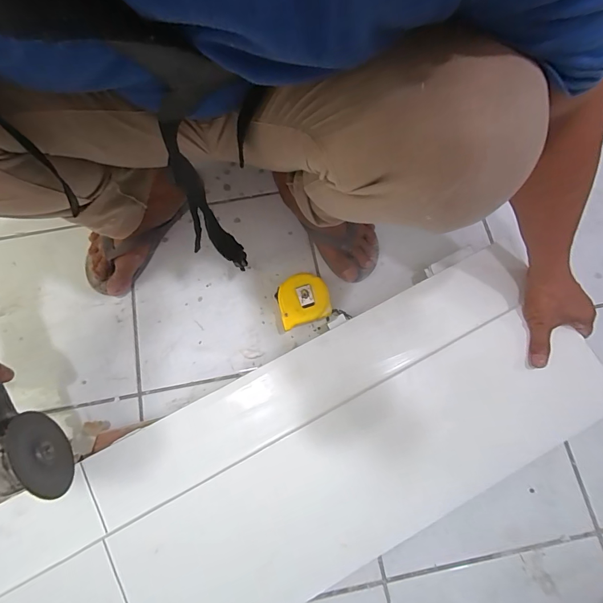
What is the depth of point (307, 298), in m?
0.537
